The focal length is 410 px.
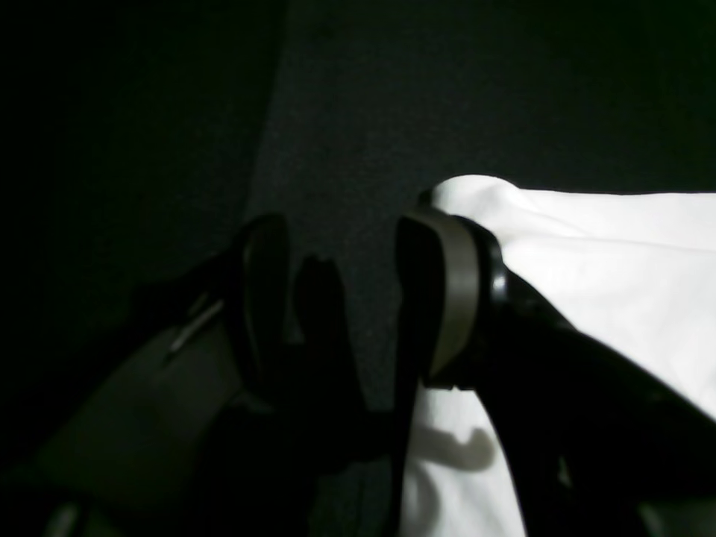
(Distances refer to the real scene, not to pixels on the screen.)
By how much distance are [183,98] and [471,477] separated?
0.831 feet

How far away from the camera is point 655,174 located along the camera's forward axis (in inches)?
9.84

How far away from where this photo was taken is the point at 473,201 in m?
0.22

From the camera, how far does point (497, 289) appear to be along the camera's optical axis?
80mm

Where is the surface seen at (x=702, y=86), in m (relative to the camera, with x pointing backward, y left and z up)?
(-0.279, -0.242, 0.128)

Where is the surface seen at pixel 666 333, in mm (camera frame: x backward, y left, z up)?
(-210, -163, -34)

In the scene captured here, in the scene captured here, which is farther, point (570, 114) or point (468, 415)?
point (570, 114)

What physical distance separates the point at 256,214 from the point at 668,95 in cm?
28.6

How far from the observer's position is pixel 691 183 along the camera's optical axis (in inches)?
9.85

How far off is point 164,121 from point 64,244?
85mm

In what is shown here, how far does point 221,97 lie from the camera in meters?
0.24

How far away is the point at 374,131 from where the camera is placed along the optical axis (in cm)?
24.2

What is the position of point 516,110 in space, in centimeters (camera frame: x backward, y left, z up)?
(-25.7, -10.1, 10.0)

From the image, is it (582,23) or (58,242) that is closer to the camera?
(58,242)

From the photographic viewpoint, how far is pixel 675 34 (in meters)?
0.29

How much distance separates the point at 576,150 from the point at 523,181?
0.05m

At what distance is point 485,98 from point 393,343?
0.553ft

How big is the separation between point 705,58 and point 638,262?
0.20 m

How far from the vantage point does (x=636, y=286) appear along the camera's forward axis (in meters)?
0.21

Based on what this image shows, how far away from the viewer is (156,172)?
0.22 meters
